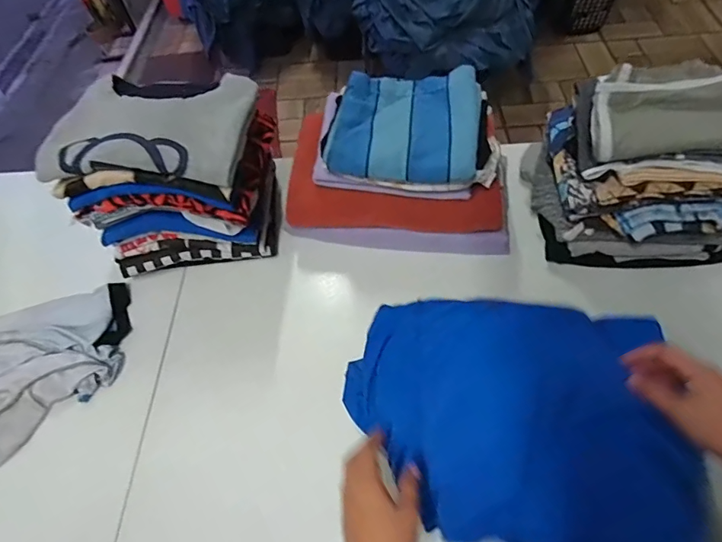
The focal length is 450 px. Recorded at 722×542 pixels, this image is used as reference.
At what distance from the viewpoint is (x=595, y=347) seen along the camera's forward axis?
540 mm

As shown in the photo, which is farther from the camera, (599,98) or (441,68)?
(441,68)

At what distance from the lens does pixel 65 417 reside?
2.057 feet

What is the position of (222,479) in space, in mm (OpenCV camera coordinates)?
(-214, 323, 692)

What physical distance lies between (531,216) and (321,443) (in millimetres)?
537

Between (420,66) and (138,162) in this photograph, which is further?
(420,66)

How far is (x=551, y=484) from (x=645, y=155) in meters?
0.409

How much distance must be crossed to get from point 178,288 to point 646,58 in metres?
2.549

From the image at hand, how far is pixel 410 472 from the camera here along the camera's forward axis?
17.96 inches

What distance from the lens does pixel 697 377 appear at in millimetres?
402

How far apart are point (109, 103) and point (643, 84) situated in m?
0.709

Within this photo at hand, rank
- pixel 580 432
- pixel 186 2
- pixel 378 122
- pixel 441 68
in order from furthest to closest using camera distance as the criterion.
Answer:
pixel 186 2, pixel 441 68, pixel 378 122, pixel 580 432

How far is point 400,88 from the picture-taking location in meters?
0.682

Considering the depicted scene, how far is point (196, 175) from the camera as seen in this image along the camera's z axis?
1.858 ft

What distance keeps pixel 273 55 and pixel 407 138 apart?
6.081ft

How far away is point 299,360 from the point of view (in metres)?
0.799

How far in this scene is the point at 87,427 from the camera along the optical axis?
0.631 m

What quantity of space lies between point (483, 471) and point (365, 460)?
0.539 ft

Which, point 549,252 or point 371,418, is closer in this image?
point 371,418

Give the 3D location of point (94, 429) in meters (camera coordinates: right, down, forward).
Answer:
(-0.378, 0.225, 0.632)

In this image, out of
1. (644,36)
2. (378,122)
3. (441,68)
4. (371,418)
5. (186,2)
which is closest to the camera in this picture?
(371,418)

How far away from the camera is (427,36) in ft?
5.287

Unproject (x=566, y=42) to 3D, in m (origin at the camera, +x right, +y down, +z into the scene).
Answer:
(1.032, -1.150, 2.244)
